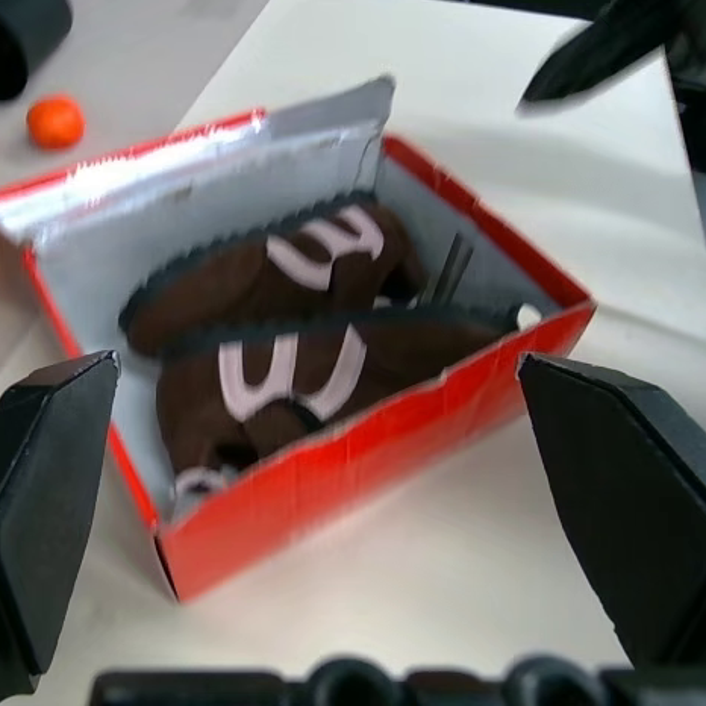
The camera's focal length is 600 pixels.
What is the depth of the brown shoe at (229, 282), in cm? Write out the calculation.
Real size ≈ 15.4 cm
Edge pixels: (127, 306), (410, 241)
Size in the image = sqrt((410 - 127)^2 + (306 - 241)^2) = 290 px
Depth = focal length * real size / size in the image = 600 * 15.4 / 290 = 31.9 cm
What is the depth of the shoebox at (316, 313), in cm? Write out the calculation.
Real size ≈ 20.8 cm
Edge pixels: (221, 122), (399, 480)
Size in the image = sqrt((399 - 221)^2 + (480 - 122)^2) = 400 px
Depth = focal length * real size / size in the image = 600 * 20.8 / 400 = 31.2 cm
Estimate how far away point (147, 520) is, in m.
0.197
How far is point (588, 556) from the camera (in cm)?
8.0
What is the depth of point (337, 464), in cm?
22.7
